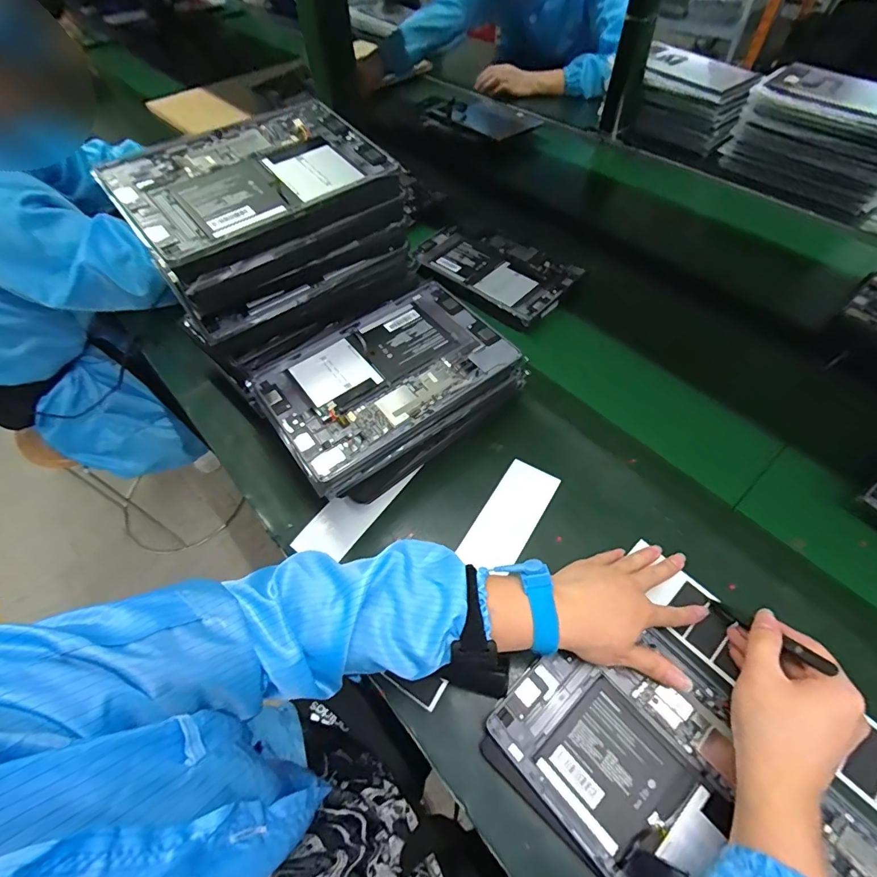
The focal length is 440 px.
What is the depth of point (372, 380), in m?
0.481
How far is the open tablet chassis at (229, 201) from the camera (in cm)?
45.5
